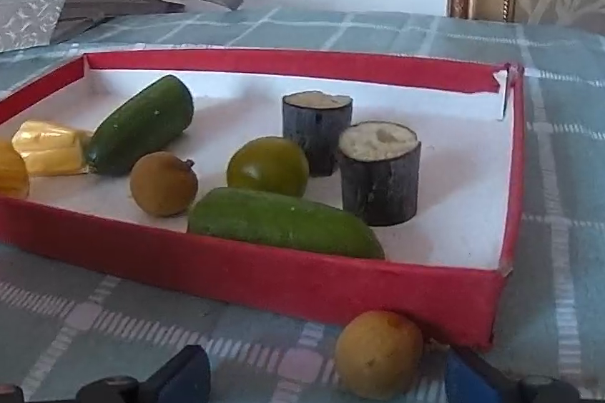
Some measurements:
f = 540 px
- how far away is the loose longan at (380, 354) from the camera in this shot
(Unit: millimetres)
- 148 millimetres
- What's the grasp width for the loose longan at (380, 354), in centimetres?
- 2.6 centimetres
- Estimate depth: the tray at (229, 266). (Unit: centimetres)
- 17.8 centimetres
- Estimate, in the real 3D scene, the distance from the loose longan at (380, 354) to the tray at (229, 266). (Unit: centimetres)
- 6.0 centimetres
